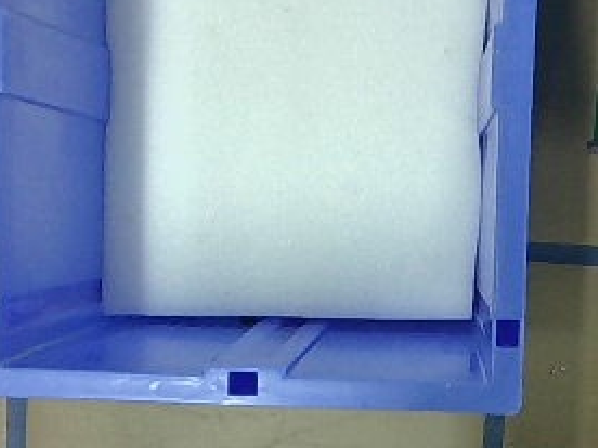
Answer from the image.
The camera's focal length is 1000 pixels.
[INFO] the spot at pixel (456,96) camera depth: 45.2 cm
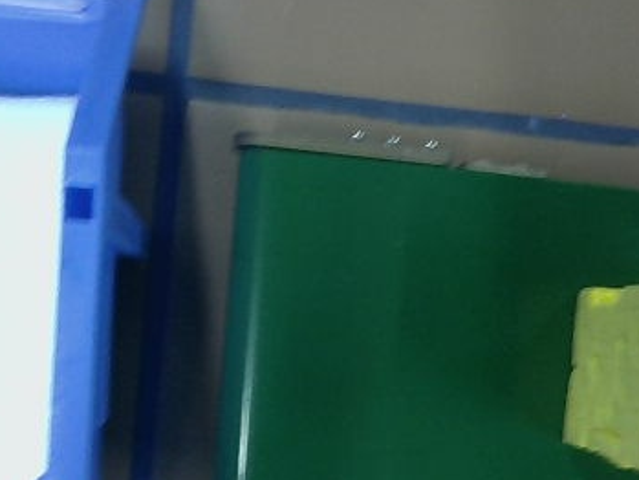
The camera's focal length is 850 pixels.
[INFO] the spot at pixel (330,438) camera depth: 30.6 cm
